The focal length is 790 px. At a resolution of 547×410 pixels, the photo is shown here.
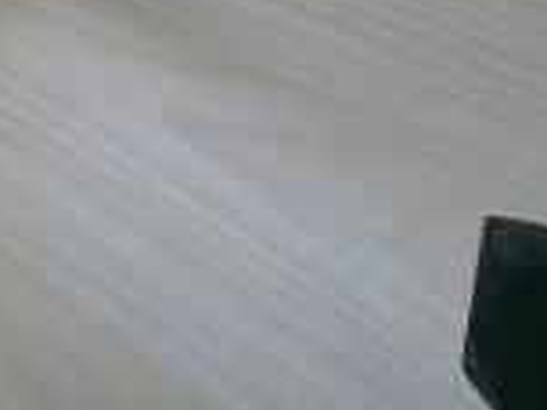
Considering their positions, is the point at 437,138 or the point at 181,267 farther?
the point at 437,138

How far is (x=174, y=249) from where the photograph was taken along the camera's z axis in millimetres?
173

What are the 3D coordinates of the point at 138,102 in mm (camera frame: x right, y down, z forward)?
(-35, -26, 197)

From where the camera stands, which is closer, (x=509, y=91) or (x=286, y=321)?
(x=286, y=321)

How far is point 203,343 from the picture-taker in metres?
0.16

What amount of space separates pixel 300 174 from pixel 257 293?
0.03 m

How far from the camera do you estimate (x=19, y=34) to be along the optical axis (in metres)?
0.21

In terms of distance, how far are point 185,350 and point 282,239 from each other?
3.5cm

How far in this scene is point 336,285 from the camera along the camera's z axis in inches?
6.77

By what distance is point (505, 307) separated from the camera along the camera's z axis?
0.10 m

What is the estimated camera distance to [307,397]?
6.18 inches

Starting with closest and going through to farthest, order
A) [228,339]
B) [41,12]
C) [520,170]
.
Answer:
[228,339] → [520,170] → [41,12]

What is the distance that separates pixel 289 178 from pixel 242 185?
11 millimetres

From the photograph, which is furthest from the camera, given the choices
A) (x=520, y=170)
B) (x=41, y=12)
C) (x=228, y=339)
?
(x=41, y=12)

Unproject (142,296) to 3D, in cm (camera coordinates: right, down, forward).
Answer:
(-2.8, 2.0, 16.6)

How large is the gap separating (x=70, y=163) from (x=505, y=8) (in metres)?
0.12

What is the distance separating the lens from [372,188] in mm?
187

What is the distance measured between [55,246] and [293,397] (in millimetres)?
61

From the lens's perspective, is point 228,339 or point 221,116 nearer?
point 228,339

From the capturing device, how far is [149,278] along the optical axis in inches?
6.64

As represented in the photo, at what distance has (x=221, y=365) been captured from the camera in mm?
159

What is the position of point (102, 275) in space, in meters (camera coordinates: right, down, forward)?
(-0.037, 0.015, 0.168)
